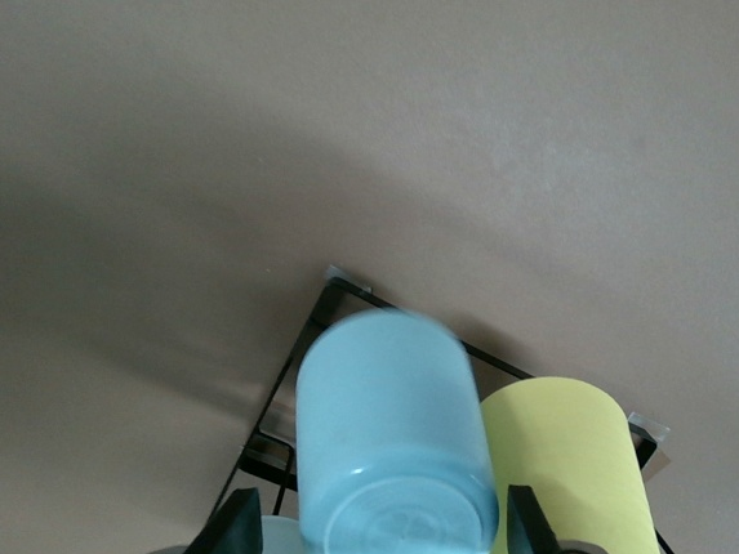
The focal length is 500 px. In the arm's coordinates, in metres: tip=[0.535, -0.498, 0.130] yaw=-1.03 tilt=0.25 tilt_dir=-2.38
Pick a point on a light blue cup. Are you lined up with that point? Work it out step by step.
Light blue cup: at (394, 464)
Going straight down, the gripper lands at: (385, 503)
Gap right in the image ~ 0.003 m
Gap up in the image ~ 0.025 m
Image right, in the arm's axes = (cos(yaw), sin(yaw)) = (cos(-1.03), sin(-1.03)) = (0.515, -0.857)
Image up, in the arm's axes = (-sin(yaw), cos(yaw)) = (0.857, 0.515)
Move = gap right * image right + gap up * image up = 0.003 * (0.515, -0.857) + 0.025 * (0.857, 0.515) = (0.023, 0.010) m
Target = tip + move = (0.535, -0.498) + (0.023, 0.010) = (0.558, -0.488) m
Distance to move = sqrt(0.023**2 + 0.010**2) = 0.025 m
Lined up (within 0.02 m)? 0.025 >= 0.02, so no
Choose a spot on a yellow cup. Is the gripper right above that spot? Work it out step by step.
Yellow cup: at (568, 464)
Going straight down, the gripper lands at: (385, 503)
Gap right in the image ~ 0.064 m
Gap up in the image ~ 0.004 m
Image right, in the arm's axes = (cos(yaw), sin(yaw)) = (cos(-1.03), sin(-1.03)) = (0.515, -0.857)
Image up, in the arm's axes = (-sin(yaw), cos(yaw)) = (0.857, 0.515)
Move = gap right * image right + gap up * image up = 0.064 * (0.515, -0.857) + 0.004 * (0.857, 0.515) = (0.036, -0.053) m
Target = tip + move = (0.535, -0.498) + (0.036, -0.053) = (0.571, -0.551) m
Distance to move = sqrt(0.036**2 + (-0.053)**2) = 0.064 m
Lined up (within 0.02 m)? 0.064 >= 0.02, so no
